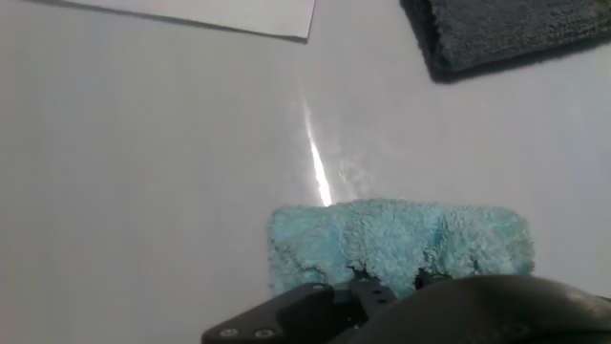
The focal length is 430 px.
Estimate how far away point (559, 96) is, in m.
0.250
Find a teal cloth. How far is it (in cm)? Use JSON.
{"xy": [385, 237], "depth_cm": 15.7}
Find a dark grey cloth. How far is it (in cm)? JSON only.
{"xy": [475, 32], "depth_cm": 22.0}
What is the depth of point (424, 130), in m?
0.248
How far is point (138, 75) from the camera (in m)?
0.255
